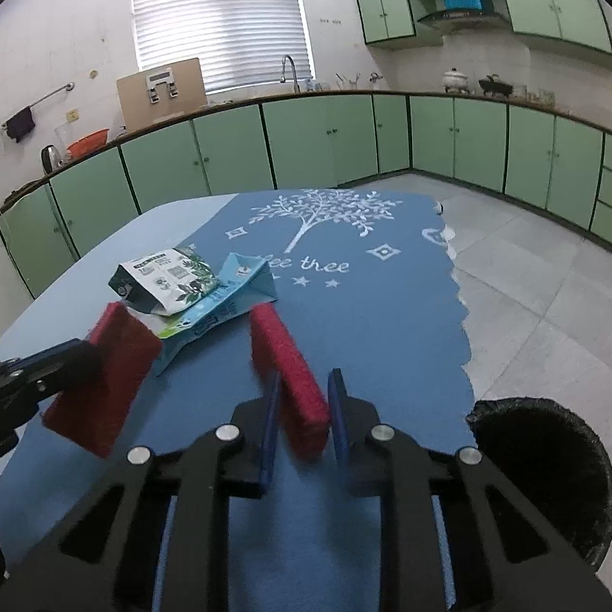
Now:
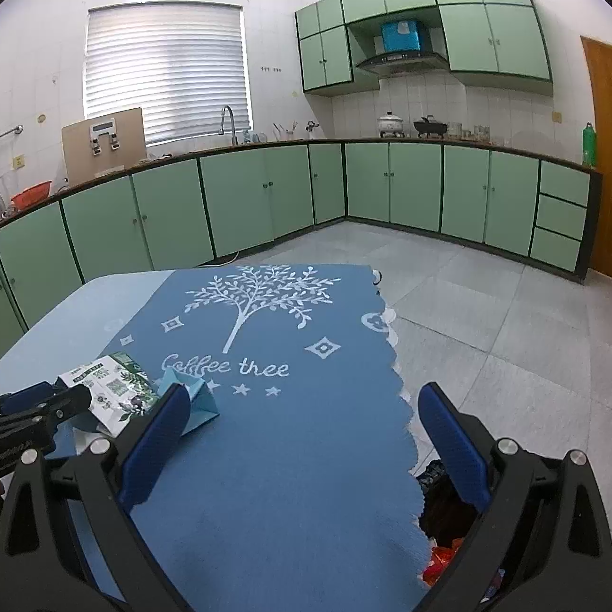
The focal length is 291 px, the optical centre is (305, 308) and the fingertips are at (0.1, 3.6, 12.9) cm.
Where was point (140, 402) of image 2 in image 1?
[199, 285]
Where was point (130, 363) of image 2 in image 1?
[193, 254]
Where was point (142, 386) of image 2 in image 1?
[203, 272]
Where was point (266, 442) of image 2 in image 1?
[321, 323]
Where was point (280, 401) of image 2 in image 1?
[338, 291]
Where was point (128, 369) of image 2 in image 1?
[190, 258]
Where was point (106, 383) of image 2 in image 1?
[167, 269]
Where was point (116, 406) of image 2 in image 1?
[175, 287]
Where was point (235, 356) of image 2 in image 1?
[297, 255]
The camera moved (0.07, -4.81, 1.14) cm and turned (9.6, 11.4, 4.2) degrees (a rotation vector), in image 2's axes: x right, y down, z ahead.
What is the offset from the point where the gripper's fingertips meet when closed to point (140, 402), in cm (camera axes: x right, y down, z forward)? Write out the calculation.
In image 1: (199, 285)
Lens distortion: too large to triangulate
Depth ~ 18.7 cm
Right of the camera ~ -12.6 cm
Down from the camera ~ 7.2 cm
Offset = (right, down, depth) - fingertips = (-12.6, 7.2, 18.7) - (0.1, 3.6, 12.9) = (-12.7, 3.6, 5.8) cm
Between the fingers? no
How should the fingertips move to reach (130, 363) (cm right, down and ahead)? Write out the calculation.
In image 1: (193, 254)
Lens distortion: too large to triangulate
Depth ~ 21.9 cm
Right of the camera ~ -15.4 cm
Down from the camera ~ 4.8 cm
Offset = (right, down, depth) - fingertips = (-15.4, 4.8, 21.9) - (0.1, 3.6, 12.9) = (-15.5, 1.2, 9.0) cm
Between the fingers? no
